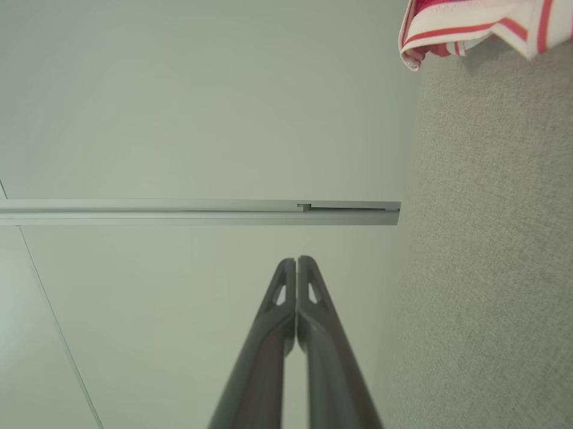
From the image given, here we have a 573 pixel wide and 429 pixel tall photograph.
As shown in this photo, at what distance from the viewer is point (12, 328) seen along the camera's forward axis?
913 millimetres

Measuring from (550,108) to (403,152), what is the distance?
555 mm

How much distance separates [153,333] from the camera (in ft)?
2.975

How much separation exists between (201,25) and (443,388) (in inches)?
28.56

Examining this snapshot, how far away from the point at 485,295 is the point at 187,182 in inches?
26.47

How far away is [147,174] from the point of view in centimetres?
72.5

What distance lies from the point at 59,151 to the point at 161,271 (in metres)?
0.384

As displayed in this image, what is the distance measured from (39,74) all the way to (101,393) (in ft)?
3.387

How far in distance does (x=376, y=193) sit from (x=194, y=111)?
1.525 feet

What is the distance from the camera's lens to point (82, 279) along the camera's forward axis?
84.4cm

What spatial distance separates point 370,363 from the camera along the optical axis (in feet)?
2.986

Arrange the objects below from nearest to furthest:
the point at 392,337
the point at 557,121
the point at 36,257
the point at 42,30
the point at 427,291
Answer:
the point at 557,121
the point at 427,291
the point at 392,337
the point at 42,30
the point at 36,257

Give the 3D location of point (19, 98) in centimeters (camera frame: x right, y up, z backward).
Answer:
(-60.5, 26.3, -67.0)

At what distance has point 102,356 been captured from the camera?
94.7 cm

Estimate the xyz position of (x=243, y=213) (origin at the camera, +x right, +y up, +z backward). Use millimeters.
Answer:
(-115, 4, -769)

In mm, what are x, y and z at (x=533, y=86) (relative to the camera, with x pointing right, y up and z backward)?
(144, 75, -172)

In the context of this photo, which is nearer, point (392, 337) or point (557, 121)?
point (557, 121)

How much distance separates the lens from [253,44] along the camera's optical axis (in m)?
0.630

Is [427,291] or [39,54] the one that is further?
[39,54]

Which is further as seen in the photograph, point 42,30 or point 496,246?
point 42,30

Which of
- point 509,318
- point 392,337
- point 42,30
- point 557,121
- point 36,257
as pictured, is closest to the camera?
point 557,121

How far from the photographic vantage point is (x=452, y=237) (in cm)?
24.7

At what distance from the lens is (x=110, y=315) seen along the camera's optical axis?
886 millimetres
